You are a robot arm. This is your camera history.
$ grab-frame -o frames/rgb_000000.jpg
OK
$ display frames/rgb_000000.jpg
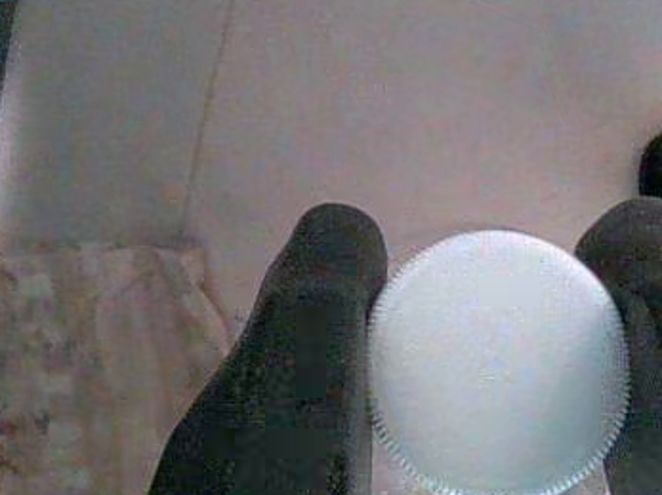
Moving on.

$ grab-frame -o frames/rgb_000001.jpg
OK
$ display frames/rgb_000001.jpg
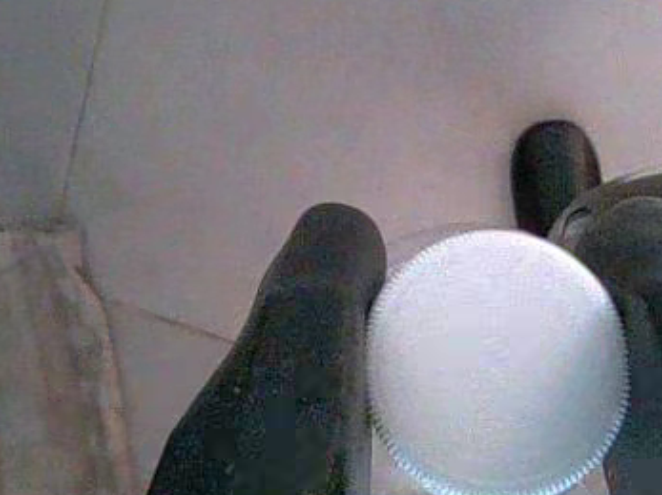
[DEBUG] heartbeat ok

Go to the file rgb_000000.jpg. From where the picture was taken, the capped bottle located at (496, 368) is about 7.9cm away.
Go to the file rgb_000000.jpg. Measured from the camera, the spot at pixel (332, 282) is 8.1cm away.
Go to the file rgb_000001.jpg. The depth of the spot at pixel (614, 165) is 58.5cm.
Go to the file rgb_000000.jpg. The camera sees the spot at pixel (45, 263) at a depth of 73.0cm.
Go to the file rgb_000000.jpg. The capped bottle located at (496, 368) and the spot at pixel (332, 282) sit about 1.9cm from each other.
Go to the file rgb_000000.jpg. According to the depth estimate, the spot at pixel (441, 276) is 8.2cm from the camera.
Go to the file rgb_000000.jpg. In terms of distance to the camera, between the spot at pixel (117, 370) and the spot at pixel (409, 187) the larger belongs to the spot at pixel (117, 370).
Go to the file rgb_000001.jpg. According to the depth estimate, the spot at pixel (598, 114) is 58.1cm from the camera.
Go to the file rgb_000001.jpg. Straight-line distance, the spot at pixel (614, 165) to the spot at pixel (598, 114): 4.1cm.
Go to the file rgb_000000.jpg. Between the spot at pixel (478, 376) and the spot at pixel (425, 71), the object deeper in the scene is the spot at pixel (425, 71).
